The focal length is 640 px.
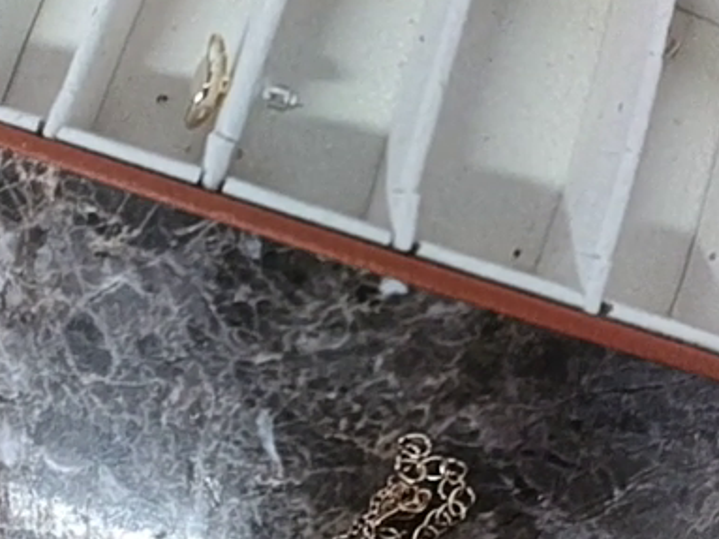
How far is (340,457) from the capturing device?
100 mm

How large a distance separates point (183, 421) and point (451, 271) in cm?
5.4

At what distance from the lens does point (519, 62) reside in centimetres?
9.3

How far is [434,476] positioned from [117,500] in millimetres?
55

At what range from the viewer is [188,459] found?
0.333ft

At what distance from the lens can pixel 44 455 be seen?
0.103m

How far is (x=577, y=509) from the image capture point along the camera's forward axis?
0.320ft

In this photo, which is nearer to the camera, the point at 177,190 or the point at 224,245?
the point at 177,190

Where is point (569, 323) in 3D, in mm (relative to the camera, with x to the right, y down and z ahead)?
(25, 7, 74)

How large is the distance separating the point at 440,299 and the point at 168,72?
5.6cm

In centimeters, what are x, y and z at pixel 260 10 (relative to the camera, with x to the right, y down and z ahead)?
(-1.3, -3.3, 7.7)

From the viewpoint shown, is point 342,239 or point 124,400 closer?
point 342,239

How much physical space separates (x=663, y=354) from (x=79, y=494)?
0.319 feet

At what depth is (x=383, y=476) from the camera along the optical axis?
9.9cm

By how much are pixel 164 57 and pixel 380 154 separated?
3.8 centimetres

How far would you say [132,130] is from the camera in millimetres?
97

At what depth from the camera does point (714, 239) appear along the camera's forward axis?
0.284ft

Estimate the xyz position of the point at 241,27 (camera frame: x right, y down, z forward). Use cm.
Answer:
(-1.9, -3.8, 9.5)

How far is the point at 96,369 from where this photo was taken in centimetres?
10.2

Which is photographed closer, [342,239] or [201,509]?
[342,239]
